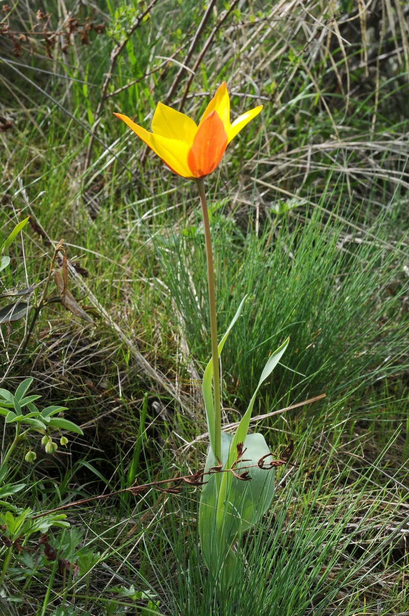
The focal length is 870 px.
**Question:** Measure how far the brown branch seen at (x=179, y=480) and the tulip leaf seen at (x=232, y=504) are from each other. Tell me briefly.
**Answer:** 1.6 in

**Question:** How far does the brown branch seen at (x=179, y=480) extend at its longest? Tell me briefly.
**Answer:** About 6.8 in, I think.

**Question:** Estimate the tulip leaf seen at (x=232, y=504)'s real width, not how big it looks in the image. Tell me briefly.
**Answer:** Maybe 1.7 in.

